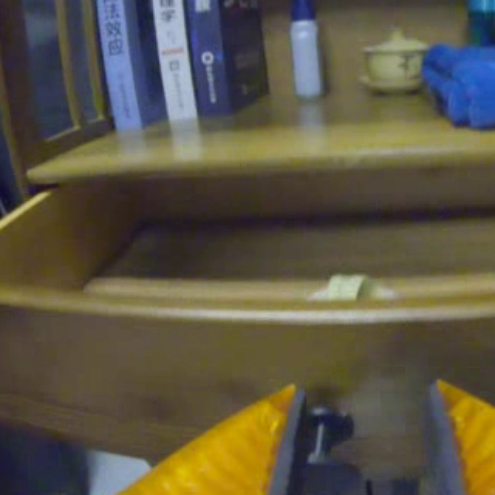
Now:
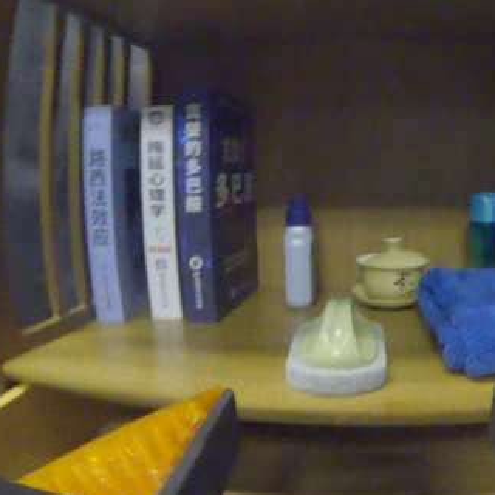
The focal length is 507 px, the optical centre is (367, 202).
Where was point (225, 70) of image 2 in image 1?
out of view
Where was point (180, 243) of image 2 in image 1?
[191, 42]
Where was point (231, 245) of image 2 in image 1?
[240, 44]
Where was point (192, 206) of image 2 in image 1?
[201, 6]
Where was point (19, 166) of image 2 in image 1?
[34, 15]
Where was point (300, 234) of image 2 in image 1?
[306, 27]
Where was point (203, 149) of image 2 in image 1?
out of view
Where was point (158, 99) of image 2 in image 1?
out of view
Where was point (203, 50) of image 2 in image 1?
out of view
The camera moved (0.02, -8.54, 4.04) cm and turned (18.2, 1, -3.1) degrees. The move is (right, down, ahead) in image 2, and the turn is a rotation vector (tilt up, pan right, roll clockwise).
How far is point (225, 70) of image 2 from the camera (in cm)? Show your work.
In image 1: out of view, so can't triangulate
Estimated depth ≈ 64.7 cm
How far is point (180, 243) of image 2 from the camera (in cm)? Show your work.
In image 1: (191, 42)
Lens distortion: too large to triangulate
Estimated depth ≈ 49.3 cm
